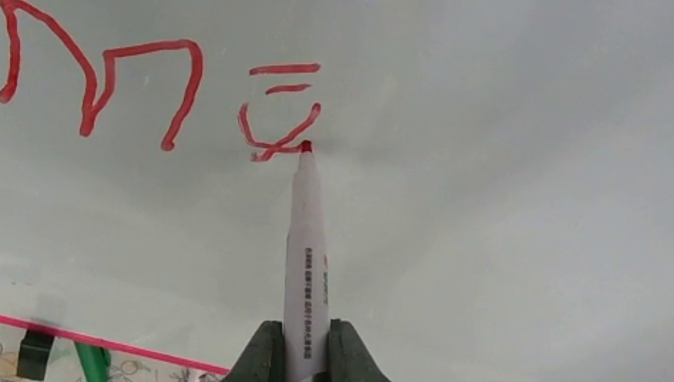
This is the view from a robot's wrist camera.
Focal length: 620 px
<question>Pick the nearer of the spot at pixel (673, 311) and the spot at pixel (294, 272).</question>
<answer>the spot at pixel (294, 272)</answer>
<question>Which of the two, the spot at pixel (403, 114) or the spot at pixel (659, 281), is further from the camera?</question>
<answer>the spot at pixel (659, 281)</answer>
<question>what's the real distance the spot at pixel (104, 22) to the spot at pixel (403, 114)</question>
<answer>8.0 cm</answer>
<question>what is distance of the spot at pixel (577, 22) to the camera</question>
<answer>15.0 cm</answer>
<question>depth from camera for the spot at pixel (104, 22)</question>
<answer>15.4 cm</answer>
